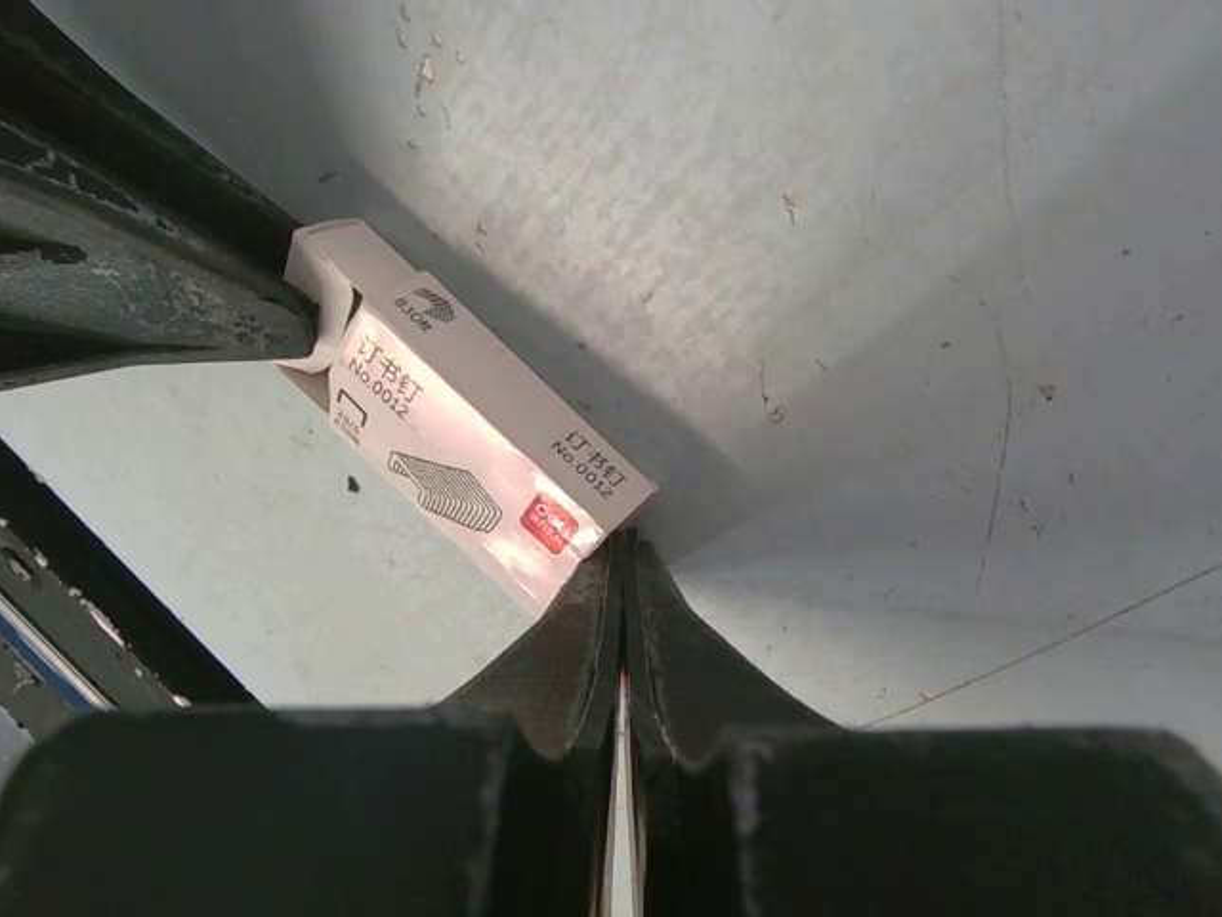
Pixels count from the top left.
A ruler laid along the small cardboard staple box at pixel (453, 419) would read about 7.0 cm.
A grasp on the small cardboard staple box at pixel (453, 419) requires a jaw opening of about 3.1 cm.
